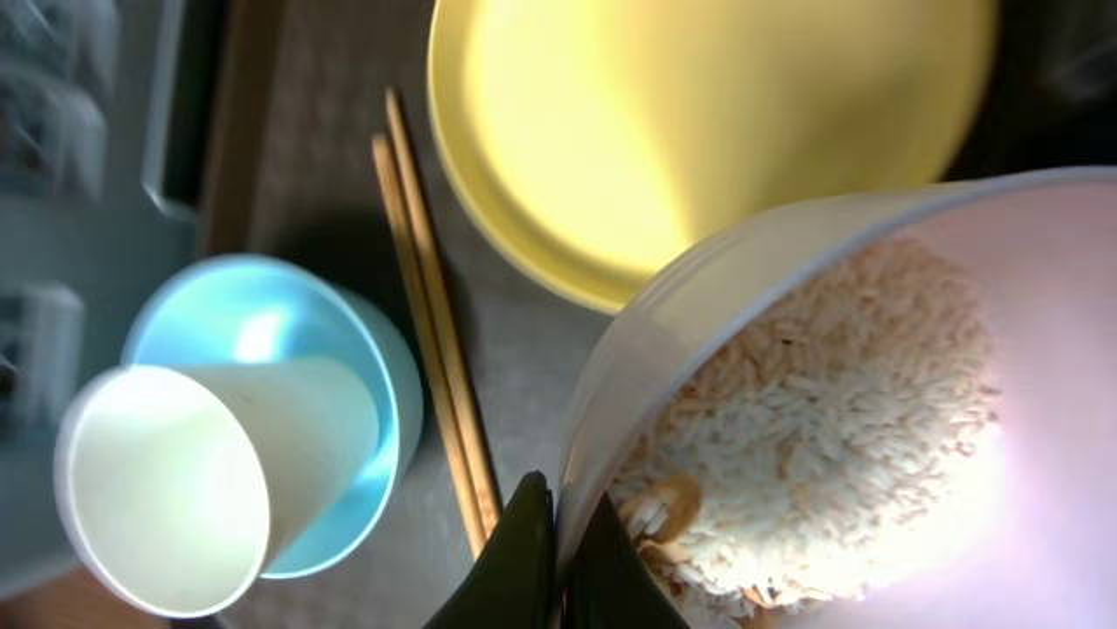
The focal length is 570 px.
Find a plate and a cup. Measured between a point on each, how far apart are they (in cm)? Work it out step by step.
Plate: at (641, 119), depth ≈ 21.6 cm
Cup: at (212, 453), depth ≈ 20.7 cm
Offset in the image plane ≈ 20.3 cm
Depth offset = 21.6 - 20.7 = 0.9 cm
Distance = √(offset in the image plane² + depth offset²) = √(20.3² + 0.9²) = 20.3 cm
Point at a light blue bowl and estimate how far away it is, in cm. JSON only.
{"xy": [241, 311], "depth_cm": 24.0}
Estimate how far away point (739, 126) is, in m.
0.209
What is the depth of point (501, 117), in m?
0.226
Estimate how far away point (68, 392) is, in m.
0.219
